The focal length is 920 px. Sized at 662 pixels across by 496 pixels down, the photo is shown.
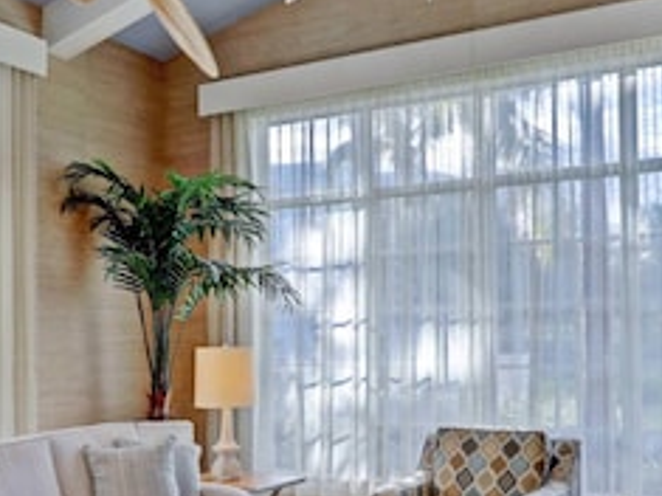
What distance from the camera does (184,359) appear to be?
6.59 metres

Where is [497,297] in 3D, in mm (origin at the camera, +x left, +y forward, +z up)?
(-958, 5532, -307)

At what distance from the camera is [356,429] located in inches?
233

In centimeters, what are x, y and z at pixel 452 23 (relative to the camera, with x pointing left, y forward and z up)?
(-71, 588, 134)

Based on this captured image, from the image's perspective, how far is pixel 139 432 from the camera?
4807mm

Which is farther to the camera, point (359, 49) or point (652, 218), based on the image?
point (359, 49)

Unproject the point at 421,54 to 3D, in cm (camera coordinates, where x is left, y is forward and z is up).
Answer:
(-52, 581, 114)

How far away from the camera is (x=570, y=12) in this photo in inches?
216

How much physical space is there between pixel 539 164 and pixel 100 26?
2.71m

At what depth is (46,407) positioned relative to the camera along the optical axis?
549 cm

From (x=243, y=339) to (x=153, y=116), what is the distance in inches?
70.8

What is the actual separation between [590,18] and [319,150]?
1.81m

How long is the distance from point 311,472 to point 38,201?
248cm

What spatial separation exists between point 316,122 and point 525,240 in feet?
5.39

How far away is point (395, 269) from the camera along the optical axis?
19.2 feet

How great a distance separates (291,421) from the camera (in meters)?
6.14

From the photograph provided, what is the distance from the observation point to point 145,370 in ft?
21.0

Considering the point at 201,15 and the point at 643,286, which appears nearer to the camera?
the point at 643,286

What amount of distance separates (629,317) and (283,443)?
7.75 ft

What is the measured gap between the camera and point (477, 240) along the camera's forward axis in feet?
18.4
